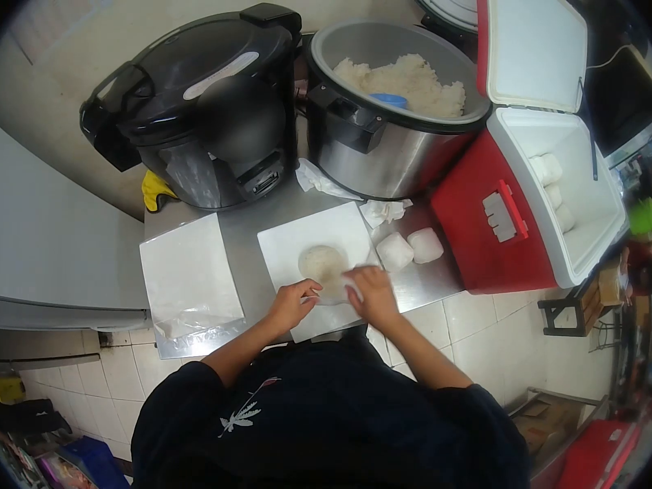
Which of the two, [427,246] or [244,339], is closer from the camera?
[244,339]

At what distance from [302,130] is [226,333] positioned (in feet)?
1.903

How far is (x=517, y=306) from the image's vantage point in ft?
4.460

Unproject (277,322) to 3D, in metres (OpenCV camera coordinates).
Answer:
(-0.082, 0.131, 0.403)

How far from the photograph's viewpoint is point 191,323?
51.7 cm

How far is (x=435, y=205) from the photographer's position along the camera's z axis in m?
0.598

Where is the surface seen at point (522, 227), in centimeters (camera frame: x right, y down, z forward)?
(31.0, -2.9, 30.7)

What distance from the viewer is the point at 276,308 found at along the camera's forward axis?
16.54 inches

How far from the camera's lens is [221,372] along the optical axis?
1.050ft

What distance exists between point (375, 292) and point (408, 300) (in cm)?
22.3

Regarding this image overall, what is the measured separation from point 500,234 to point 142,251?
827 mm

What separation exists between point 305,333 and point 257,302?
12.9cm

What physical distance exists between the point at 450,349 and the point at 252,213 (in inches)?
53.86

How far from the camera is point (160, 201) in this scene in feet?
1.908

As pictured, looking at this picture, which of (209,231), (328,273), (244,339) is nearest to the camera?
(244,339)

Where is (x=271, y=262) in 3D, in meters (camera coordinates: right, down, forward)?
(-0.127, 0.042, 0.578)

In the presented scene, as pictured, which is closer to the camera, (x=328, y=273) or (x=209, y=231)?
(x=328, y=273)

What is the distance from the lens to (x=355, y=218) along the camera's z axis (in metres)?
0.610

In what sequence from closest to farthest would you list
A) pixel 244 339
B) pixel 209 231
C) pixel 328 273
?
pixel 244 339
pixel 328 273
pixel 209 231

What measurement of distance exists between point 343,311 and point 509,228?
0.387 meters

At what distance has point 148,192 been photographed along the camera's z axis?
1.854 ft

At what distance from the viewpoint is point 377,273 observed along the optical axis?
427 millimetres

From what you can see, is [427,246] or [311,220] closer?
[427,246]
